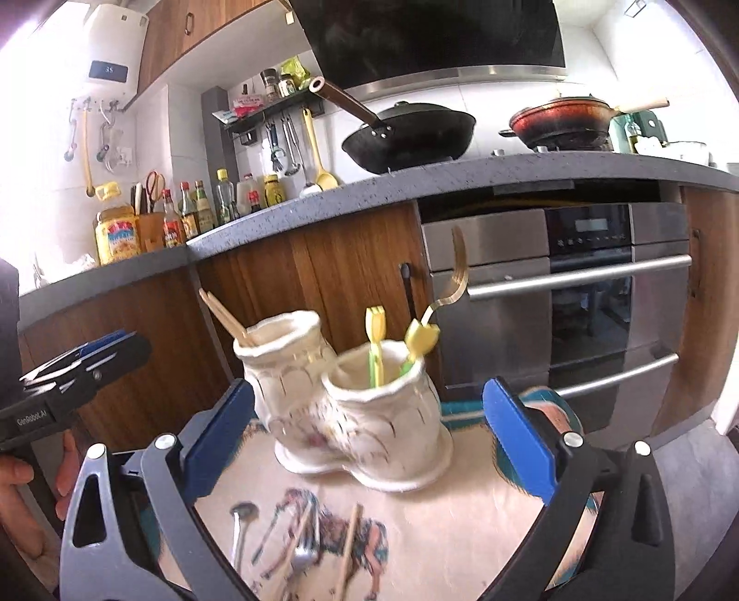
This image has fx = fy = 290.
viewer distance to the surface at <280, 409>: 21.5 centimeters
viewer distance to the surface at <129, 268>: 35.7 centimeters
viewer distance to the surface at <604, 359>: 40.4 centimeters
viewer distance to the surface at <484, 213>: 39.7 centimeters
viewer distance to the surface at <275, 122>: 89.3 centimeters
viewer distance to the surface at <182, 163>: 82.2 centimeters
